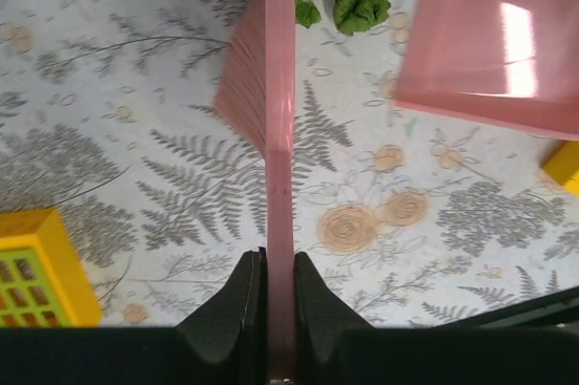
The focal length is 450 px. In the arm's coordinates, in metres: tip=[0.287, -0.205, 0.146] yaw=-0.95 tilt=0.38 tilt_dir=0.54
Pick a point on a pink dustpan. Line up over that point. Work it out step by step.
Pink dustpan: pixel (531, 59)
Spot straight below the gripper: (276, 122)
Gap right in the picture ≈ 0.142 m
Gap up in the picture ≈ 0.039 m
Picture right, in the arm's axes = (cos(yaw), sin(yaw)) = (cos(-0.95), sin(-0.95)) = (0.582, -0.813)
Picture up, in the arm's axes = (-sin(yaw), cos(yaw)) = (0.813, 0.582)
Move = gap right × picture right + gap up × picture up = 0.142 × (0.582, -0.813) + 0.039 × (0.813, 0.582) = (0.114, -0.093) m
Goal = tip + move = (0.287, -0.205) + (0.114, -0.093) = (0.401, -0.298) m
Distance to move = √(0.114² + (-0.093)²) = 0.147 m
Lined up before the move (within 0.02 m)? 0.147 ≥ 0.02, so no
